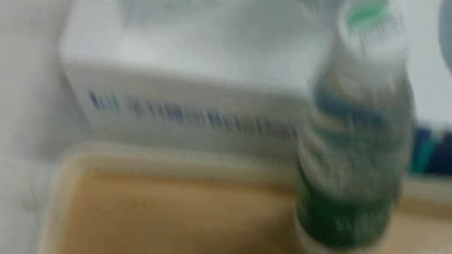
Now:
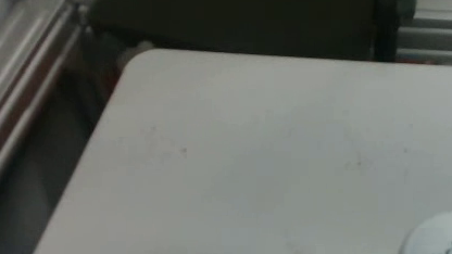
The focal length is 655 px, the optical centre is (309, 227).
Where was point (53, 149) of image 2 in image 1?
out of view
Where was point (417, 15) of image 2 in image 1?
out of view
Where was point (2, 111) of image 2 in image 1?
out of view
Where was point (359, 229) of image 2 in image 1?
out of view
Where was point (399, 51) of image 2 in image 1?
out of view
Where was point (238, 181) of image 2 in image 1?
out of view
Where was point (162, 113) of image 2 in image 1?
out of view
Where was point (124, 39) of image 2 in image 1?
out of view
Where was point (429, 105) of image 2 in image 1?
out of view
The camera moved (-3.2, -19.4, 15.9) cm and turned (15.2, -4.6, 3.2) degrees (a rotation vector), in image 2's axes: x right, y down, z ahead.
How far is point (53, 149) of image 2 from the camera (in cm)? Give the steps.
Same point in image 1: out of view, so can't triangulate
Estimated depth ≈ 91.2 cm
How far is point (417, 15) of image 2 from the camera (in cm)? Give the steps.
Same point in image 1: out of view, so can't triangulate
Estimated depth ≈ 77.2 cm
